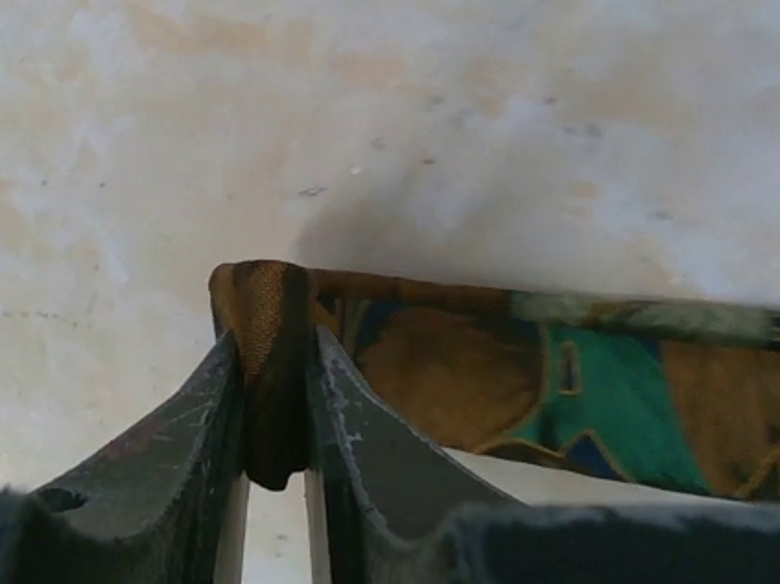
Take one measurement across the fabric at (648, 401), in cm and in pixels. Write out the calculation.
Physical size: about 3.8 cm
Opposite edges: (640, 484), (658, 302)
Apparent size = sqrt((658 - 640)^2 + (484 - 302)^2) = 183 px
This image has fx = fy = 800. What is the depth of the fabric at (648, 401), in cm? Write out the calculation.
Depth = focal length * physical size / apparent size = 800 * 3.8 / 183 = 16.6 cm
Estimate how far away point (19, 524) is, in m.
0.034
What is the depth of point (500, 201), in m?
0.176
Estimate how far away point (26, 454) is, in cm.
23.0
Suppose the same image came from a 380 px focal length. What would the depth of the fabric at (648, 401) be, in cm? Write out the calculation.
Depth = focal length * physical size / apparent size = 380 * 3.8 / 183 = 7.9 cm
